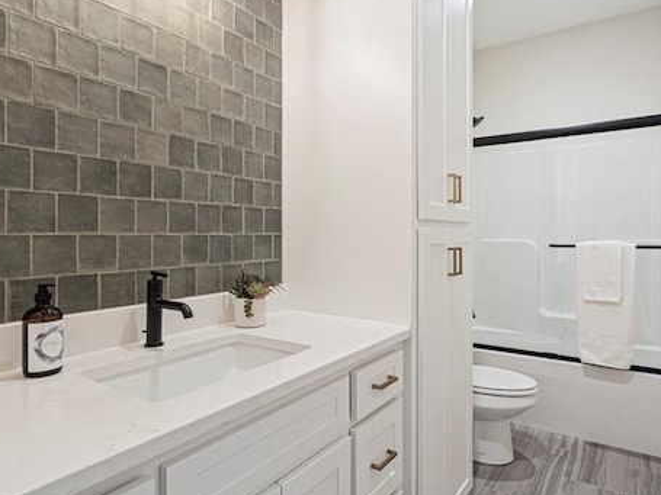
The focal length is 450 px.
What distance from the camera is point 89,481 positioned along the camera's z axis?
62 cm

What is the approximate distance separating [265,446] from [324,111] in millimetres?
1142

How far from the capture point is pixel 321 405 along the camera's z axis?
107 centimetres

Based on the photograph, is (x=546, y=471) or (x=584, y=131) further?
(x=584, y=131)

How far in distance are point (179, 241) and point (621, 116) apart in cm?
286

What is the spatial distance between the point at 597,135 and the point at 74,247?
276cm

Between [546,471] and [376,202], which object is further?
[546,471]

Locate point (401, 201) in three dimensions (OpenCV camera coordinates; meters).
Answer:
(0.23, -0.15, 1.44)

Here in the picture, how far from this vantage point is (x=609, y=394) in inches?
94.6

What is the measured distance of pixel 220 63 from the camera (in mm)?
1471

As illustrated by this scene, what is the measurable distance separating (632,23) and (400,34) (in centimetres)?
229

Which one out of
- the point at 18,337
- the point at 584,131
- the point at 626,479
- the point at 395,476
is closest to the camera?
the point at 18,337

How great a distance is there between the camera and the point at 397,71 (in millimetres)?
1430

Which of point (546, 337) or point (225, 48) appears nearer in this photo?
point (225, 48)

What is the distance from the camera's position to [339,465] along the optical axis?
3.66 ft

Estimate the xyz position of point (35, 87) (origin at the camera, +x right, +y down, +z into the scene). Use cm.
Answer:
(-67, -37, 105)

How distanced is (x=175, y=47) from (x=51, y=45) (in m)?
0.35

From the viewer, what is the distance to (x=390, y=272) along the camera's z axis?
57.8 inches

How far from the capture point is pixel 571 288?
274 cm

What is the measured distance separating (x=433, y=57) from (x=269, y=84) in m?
0.60

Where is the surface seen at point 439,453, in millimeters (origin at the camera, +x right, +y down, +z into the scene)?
(385, 723, 1603)

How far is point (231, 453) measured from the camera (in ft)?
2.76

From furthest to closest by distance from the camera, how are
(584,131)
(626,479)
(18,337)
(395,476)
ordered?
(584,131), (626,479), (395,476), (18,337)
